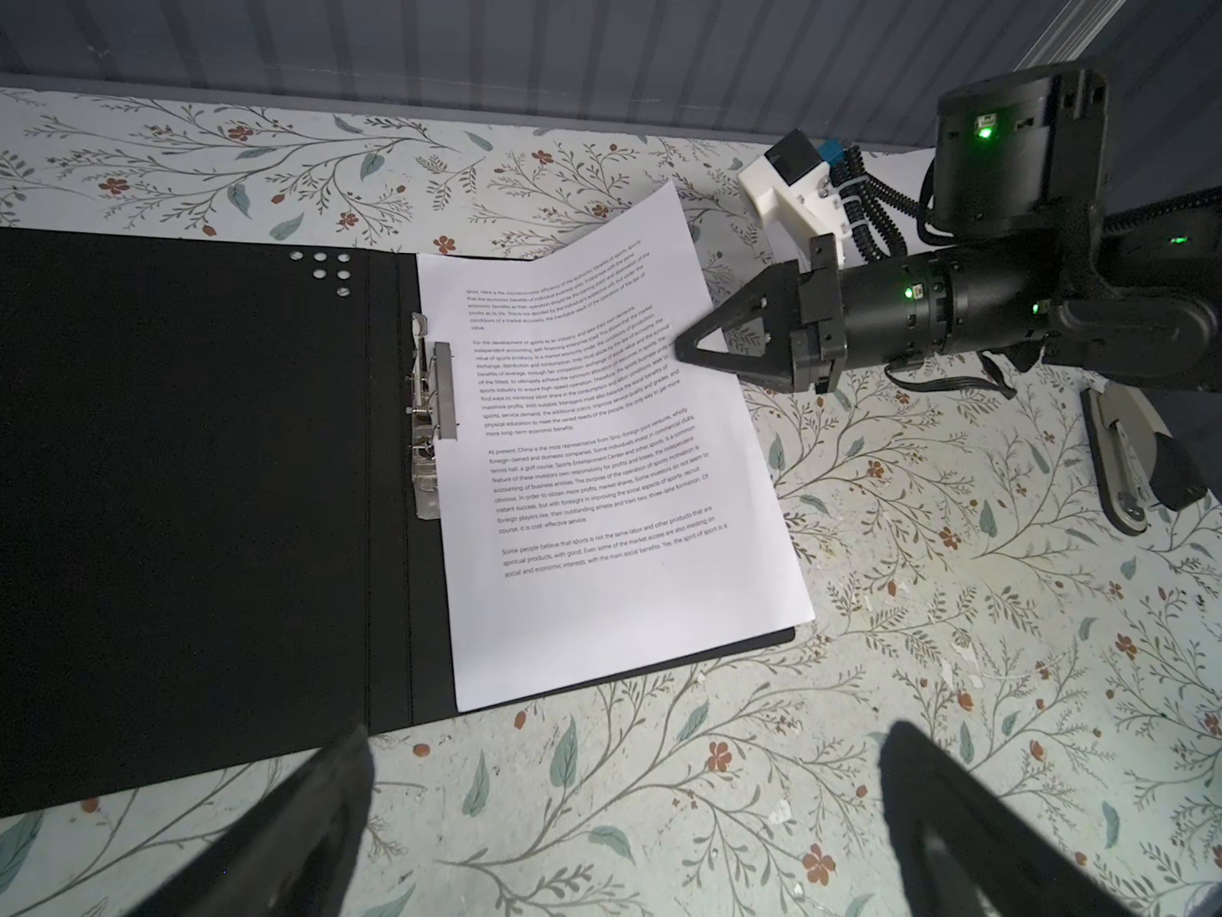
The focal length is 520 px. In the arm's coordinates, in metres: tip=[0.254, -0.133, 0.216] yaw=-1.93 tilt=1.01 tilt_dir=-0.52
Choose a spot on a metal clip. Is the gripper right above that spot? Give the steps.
Metal clip: at (434, 412)
Spot straight below the gripper: (523, 774)
Gap right in the image ≈ -0.074 m
Gap up in the image ≈ 0.188 m
Image right, in the arm's axes = (cos(yaw), sin(yaw)) = (cos(-1.93), sin(-1.93)) = (-0.352, -0.936)
Image up, in the arm's axes = (-sin(yaw), cos(yaw)) = (0.936, -0.352)
Move = gap right × image right + gap up × image up = -0.074 × (-0.352, -0.936) + 0.188 × (0.936, -0.352) = (0.202, 0.003) m
New position = tip + move = (0.254, -0.133) + (0.202, 0.003) = (0.456, -0.130) m
Distance to move = √(0.202² + 0.003²) = 0.202 m
Lined up (within 0.02 m)? 0.202 ≥ 0.02, so no
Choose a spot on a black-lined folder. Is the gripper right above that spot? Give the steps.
Black-lined folder: at (169, 578)
Spot straight below the gripper: (523, 774)
Gap right in the image ≈ -0.183 m
Gap up in the image ≈ 0.082 m
Image right, in the arm's axes = (cos(yaw), sin(yaw)) = (cos(-1.93), sin(-1.93)) = (-0.352, -0.936)
Image up, in the arm's axes = (-sin(yaw), cos(yaw)) = (0.936, -0.352)
Move = gap right × image right + gap up × image up = -0.183 × (-0.352, -0.936) + 0.082 × (0.936, -0.352) = (0.141, 0.142) m
New position = tip + move = (0.254, -0.133) + (0.141, 0.142) = (0.395, 0.009) m
Distance to move = √(0.141² + 0.142²) = 0.200 m
Lined up (within 0.02 m)? 0.200 ≥ 0.02, so no
